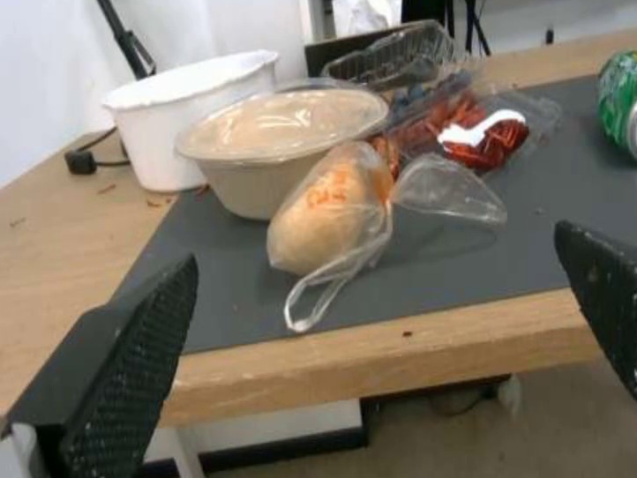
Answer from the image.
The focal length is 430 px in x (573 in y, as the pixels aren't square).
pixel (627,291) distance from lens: 0.089 meters
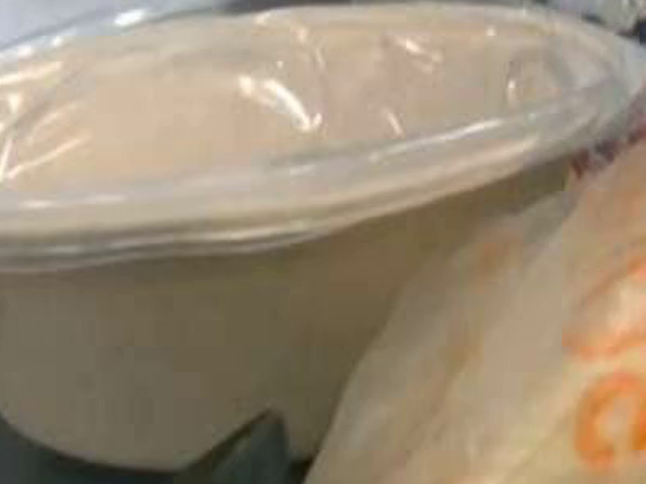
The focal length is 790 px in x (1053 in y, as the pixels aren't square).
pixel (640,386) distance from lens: 0.091 meters
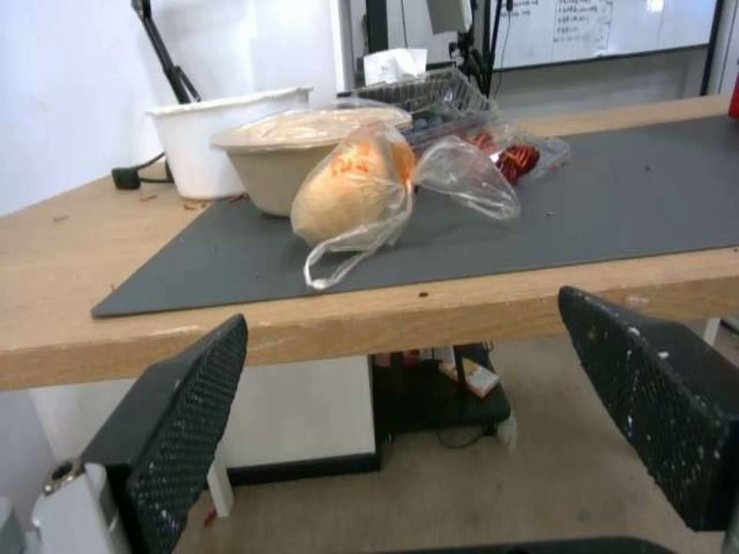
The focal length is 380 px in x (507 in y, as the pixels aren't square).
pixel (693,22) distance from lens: 2.406 meters
